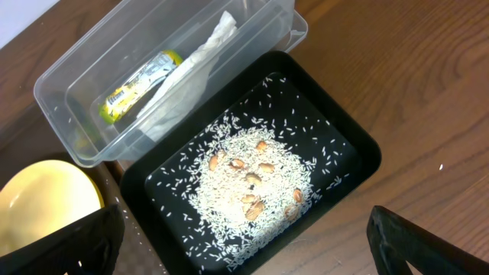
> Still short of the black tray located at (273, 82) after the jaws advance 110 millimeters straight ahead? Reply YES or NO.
YES
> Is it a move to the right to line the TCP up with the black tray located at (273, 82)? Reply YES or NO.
YES
